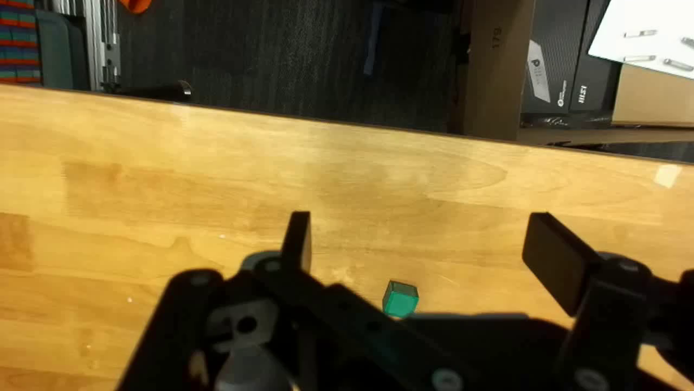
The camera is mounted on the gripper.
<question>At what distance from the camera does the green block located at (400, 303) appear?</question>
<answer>47.3 centimeters</answer>
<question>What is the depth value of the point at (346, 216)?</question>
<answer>46.6 centimeters</answer>
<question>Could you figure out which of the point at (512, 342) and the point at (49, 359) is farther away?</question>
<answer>the point at (49, 359)</answer>
